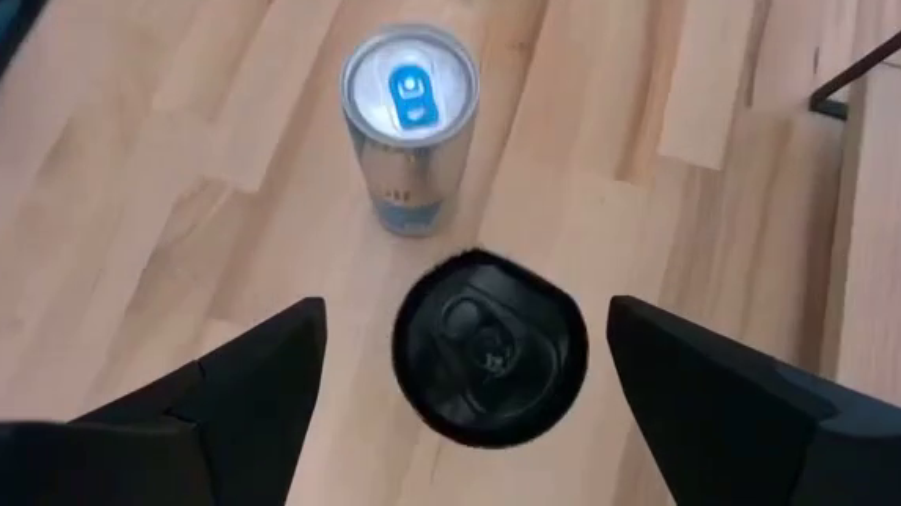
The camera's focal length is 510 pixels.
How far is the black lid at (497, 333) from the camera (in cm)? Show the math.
True size ≈ 5.1 cm
Edges: (443, 434), (530, 273)
Apparent size = √((530 - 443)² + (434 - 273)²) = 183 px
Depth = focal length · true size / apparent size = 510 · 5.1 / 183 = 14.2 cm
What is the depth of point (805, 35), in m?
0.350
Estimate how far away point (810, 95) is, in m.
0.337
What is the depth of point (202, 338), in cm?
29.4
